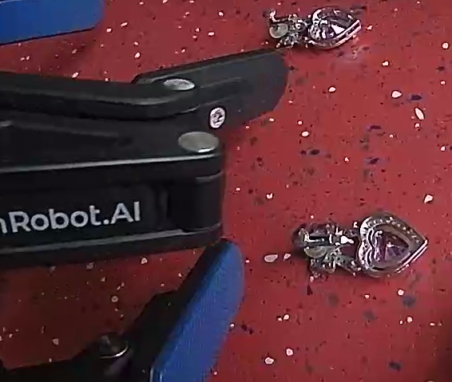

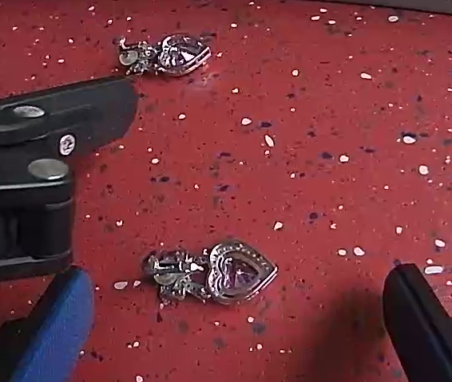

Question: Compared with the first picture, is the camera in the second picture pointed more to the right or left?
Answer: right

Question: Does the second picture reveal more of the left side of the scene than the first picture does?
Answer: no

